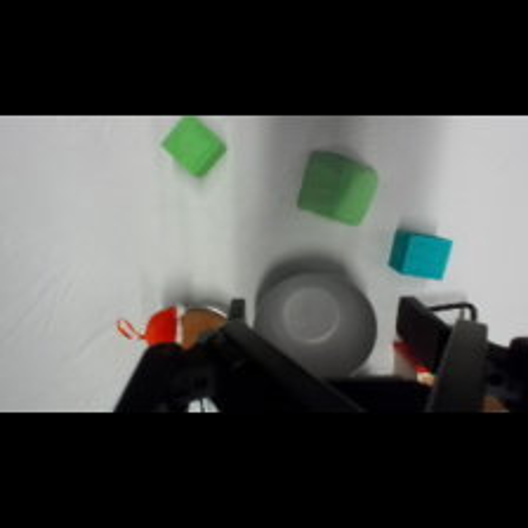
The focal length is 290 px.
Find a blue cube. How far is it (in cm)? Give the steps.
Pixel: (420, 253)
Edge pixels: (415, 277), (424, 233)
Size in the image = √((424 - 415)² + (277 - 233)²) = 45 px
Real size ≈ 6.0 cm
Depth = focal length · real size / size in the image = 290 · 6.0 / 45 = 38.7 cm
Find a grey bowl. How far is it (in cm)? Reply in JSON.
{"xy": [317, 321], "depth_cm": 45.2}
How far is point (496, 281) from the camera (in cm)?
43.4
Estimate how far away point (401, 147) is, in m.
0.397
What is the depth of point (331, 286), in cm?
43.1
